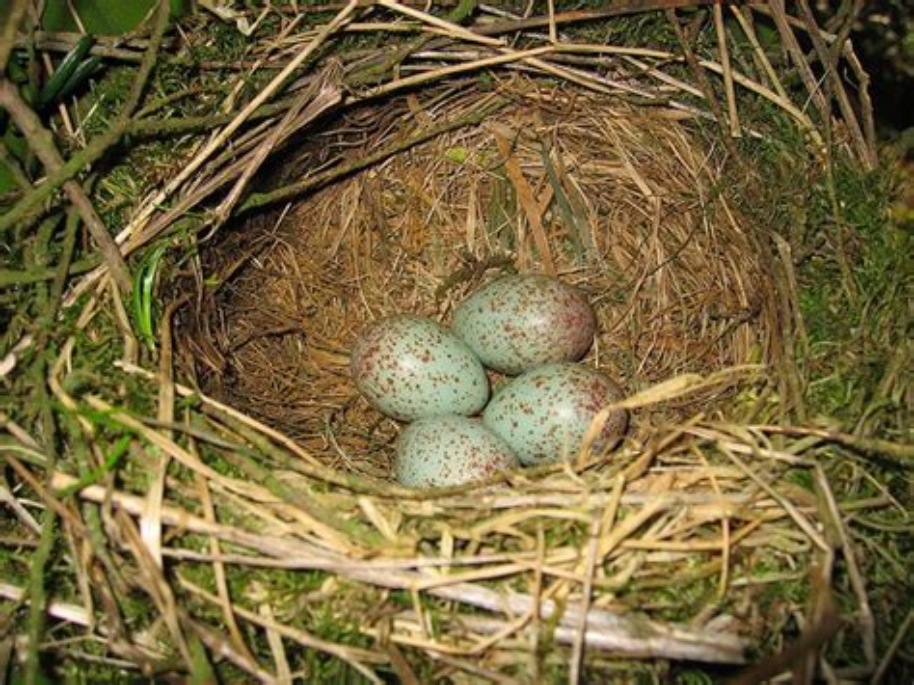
the speckled egg near (525, 323) width across	19 mm.
physical length of the nest cup near (475, 234)	121 mm.
the speckled egg near (525, 323) estimated length	29 mm.
